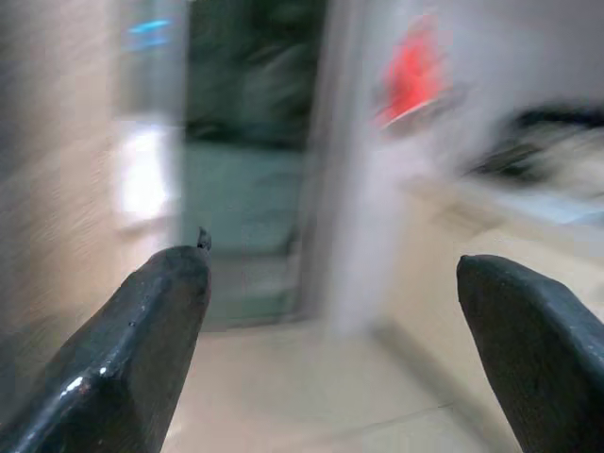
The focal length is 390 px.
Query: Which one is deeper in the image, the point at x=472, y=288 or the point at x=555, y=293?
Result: the point at x=472, y=288
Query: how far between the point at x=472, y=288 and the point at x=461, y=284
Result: 2.2 cm
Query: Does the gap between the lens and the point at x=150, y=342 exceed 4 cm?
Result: yep
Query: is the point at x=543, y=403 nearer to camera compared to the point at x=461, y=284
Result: yep
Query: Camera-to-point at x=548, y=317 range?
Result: 6.8 cm
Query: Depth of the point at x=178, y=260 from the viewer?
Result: 8.4 cm
